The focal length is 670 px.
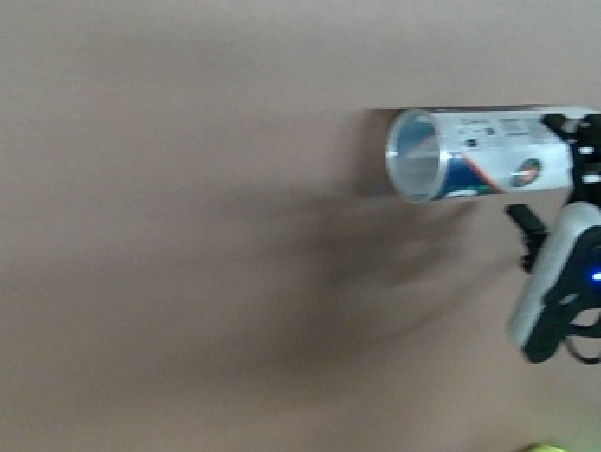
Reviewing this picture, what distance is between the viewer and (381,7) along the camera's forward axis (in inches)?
21.19

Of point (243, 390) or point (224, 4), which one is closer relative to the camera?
point (224, 4)

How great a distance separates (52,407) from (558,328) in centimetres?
37.4

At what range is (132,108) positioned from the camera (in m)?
0.47

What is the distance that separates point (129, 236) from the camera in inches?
19.70

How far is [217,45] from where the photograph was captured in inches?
19.24

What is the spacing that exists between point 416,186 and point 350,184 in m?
0.07

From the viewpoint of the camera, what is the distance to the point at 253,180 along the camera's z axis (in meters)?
0.53

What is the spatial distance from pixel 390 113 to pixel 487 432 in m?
0.40

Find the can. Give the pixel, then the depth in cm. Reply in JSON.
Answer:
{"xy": [477, 156], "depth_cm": 48.3}

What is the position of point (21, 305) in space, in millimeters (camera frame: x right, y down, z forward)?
(-200, 57, 479)

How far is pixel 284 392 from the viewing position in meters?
0.61

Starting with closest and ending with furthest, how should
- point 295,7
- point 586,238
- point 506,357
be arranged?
point 586,238
point 295,7
point 506,357

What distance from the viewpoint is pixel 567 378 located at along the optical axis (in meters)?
0.79

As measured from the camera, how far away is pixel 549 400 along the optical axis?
0.79 m

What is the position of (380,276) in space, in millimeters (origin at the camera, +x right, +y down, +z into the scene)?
(73, 46, 616)

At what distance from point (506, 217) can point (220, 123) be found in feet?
1.04

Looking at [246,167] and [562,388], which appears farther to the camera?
[562,388]
